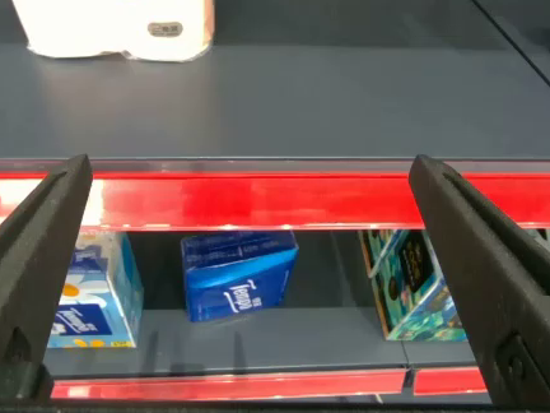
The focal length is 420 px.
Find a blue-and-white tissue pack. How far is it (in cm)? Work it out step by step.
Pixel: (238, 261)
Opposite edges: (185, 279), (291, 269)
Apparent size = sqrt((291 - 185)**2 + (279 - 269)**2) = 106 px
True size ~ 14.2 cm
Distance = focal length * true size / apparent size = 420 * 14.2 / 106 = 56.3 cm
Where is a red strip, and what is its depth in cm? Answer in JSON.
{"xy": [439, 381], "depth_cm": 58.5}
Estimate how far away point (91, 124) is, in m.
0.29
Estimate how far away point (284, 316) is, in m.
0.63
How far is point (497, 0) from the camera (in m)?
0.41
